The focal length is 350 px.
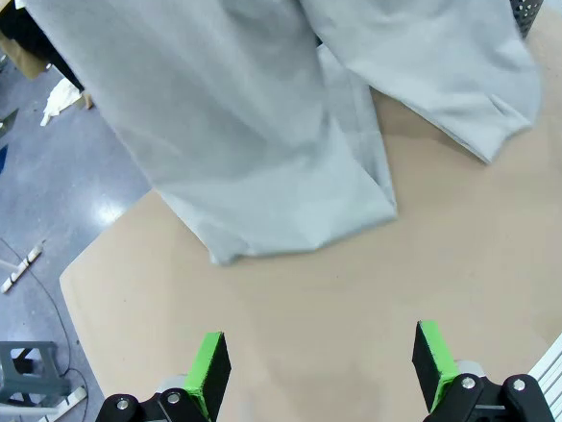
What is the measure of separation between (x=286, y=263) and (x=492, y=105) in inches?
14.71

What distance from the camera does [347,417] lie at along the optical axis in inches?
14.66

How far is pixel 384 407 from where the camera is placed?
366 mm

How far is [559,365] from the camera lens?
1.029 feet

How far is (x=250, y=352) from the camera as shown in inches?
17.11

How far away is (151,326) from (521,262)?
538 millimetres

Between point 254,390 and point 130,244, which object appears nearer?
point 254,390

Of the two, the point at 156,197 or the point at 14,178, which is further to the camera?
the point at 14,178

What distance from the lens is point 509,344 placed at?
0.348m

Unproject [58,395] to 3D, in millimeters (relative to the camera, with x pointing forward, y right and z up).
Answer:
(1336, -1147, -934)

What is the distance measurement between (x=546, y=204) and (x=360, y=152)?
291 mm

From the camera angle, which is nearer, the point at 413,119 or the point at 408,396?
the point at 408,396

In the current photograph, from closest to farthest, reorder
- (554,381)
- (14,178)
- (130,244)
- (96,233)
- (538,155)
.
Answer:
(554,381), (538,155), (130,244), (96,233), (14,178)

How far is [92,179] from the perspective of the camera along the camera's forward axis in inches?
72.23

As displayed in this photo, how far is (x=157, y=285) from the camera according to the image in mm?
506

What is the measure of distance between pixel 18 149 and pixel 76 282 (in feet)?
8.350

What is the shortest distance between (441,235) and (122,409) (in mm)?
431

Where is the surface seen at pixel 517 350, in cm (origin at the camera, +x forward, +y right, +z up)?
(34.2, 30.0, -17.4)

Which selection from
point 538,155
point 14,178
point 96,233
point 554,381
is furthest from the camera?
point 14,178

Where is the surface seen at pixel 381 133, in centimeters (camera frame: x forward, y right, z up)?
(50.3, 15.2, 11.8)

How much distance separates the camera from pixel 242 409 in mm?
408

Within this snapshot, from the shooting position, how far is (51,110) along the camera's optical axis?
2238 millimetres

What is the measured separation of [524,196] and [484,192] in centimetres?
6.4
